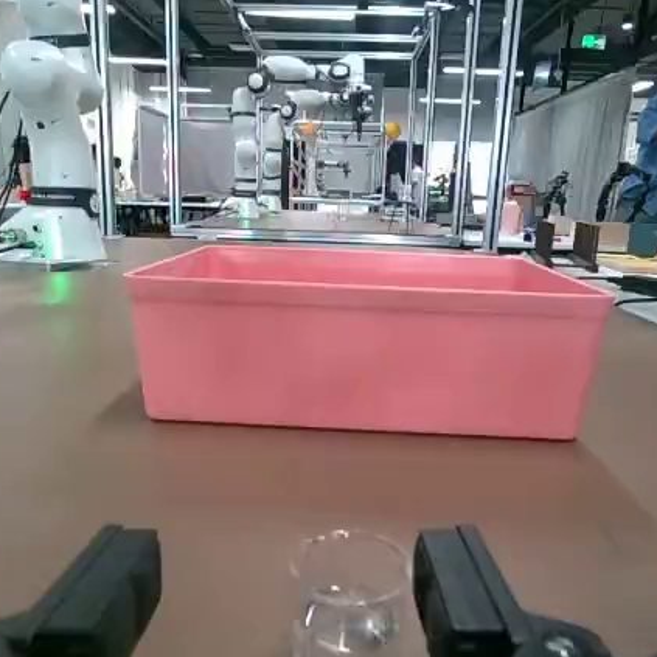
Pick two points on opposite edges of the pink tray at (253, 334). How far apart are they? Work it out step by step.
Real span ≈ 29.9 cm
Opposite edges: (136, 328), (597, 350)
Apparent span = √((597 - 136)² + (350 - 328)²) = 462 px
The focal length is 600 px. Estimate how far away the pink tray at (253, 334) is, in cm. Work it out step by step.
Depth = focal length · real span / apparent span = 600 · 29.9 / 462 = 38.8 cm
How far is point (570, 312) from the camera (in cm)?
37.7
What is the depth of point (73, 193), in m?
1.119
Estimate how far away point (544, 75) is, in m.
5.472
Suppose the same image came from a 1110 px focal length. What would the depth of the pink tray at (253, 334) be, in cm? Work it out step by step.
Depth = focal length · real span / apparent span = 1110 · 29.9 / 462 = 71.8 cm
